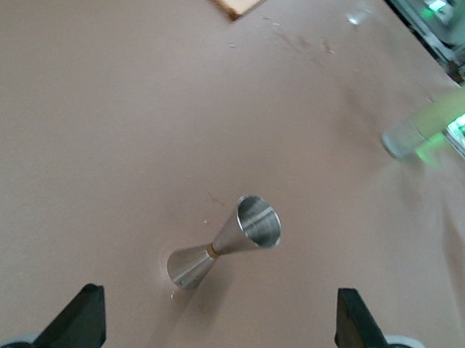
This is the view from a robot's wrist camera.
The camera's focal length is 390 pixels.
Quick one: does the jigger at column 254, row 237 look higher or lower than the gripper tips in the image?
Higher.
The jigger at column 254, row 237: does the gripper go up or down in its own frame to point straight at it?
Down.
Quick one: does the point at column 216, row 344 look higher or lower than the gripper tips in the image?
Lower.
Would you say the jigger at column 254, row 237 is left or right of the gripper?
Right.
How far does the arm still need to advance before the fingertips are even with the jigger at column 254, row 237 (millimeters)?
190 mm.
